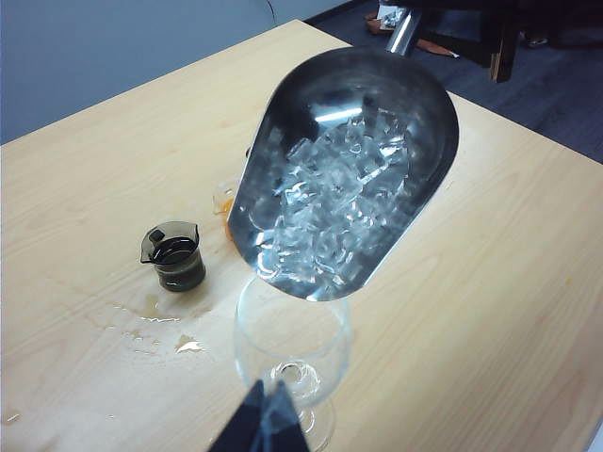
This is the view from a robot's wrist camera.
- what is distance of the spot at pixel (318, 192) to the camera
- ~26.5 cm
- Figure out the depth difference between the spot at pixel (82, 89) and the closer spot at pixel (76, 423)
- ~140.2 cm
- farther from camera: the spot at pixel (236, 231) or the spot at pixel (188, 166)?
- The spot at pixel (188, 166)
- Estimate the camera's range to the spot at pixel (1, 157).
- ~63.3 cm
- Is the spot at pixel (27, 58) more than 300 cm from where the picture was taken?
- No
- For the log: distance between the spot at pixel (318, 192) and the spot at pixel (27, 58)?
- ~177.8 cm
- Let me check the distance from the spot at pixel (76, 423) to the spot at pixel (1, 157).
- ~44.1 cm
